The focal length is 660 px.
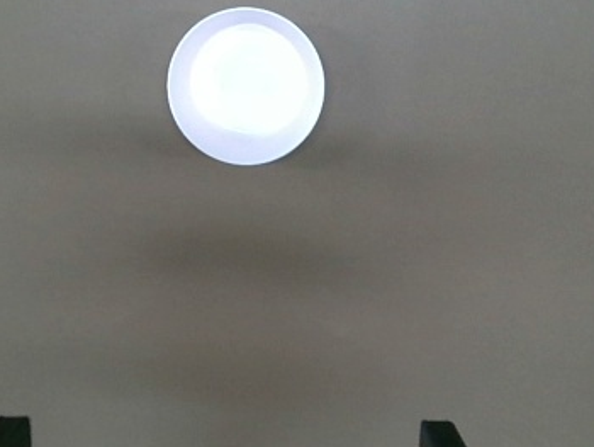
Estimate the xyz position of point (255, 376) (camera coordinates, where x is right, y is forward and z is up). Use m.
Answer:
(-0.039, 0.609, -0.139)

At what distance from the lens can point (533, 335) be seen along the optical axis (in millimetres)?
606

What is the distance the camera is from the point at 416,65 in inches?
20.73

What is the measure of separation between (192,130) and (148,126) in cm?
3.9

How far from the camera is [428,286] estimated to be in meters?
0.59

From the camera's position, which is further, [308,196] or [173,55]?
[308,196]

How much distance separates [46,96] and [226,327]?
251mm

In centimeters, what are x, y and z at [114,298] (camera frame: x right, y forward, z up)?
(-16.2, 58.0, -6.6)

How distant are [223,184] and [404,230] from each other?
0.16 m

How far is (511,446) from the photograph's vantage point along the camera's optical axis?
64.1 cm

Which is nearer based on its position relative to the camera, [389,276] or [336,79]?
[336,79]

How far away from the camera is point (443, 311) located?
59.5 cm

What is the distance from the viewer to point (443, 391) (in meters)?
0.62

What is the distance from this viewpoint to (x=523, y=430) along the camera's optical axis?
637 mm

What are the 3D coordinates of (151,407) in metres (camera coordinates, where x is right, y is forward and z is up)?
(-0.135, 0.616, -0.170)

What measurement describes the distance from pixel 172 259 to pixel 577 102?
0.36m

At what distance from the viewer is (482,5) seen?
51.3 cm

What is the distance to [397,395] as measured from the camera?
620mm

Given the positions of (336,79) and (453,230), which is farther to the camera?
(453,230)

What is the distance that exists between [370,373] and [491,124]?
0.24m

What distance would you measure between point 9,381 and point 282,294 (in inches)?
10.54
